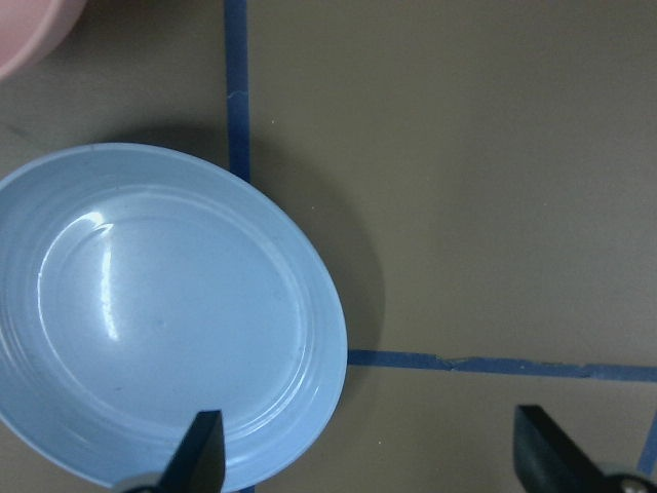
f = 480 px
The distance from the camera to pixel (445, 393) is 26.7 cm.
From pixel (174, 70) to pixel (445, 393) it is 21.6 cm.
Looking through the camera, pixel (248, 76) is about 21.4 cm away.
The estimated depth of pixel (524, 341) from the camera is 25.4 cm.
